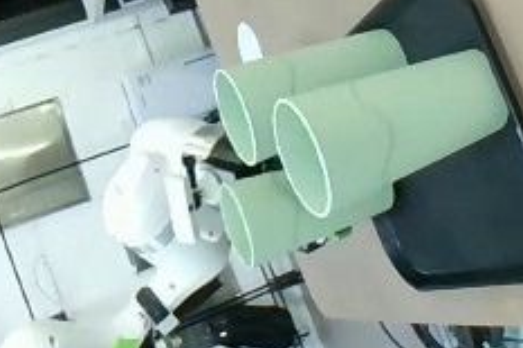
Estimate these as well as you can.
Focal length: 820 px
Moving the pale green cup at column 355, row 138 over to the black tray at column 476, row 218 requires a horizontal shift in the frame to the right.
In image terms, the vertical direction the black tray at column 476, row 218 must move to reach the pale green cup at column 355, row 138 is up.
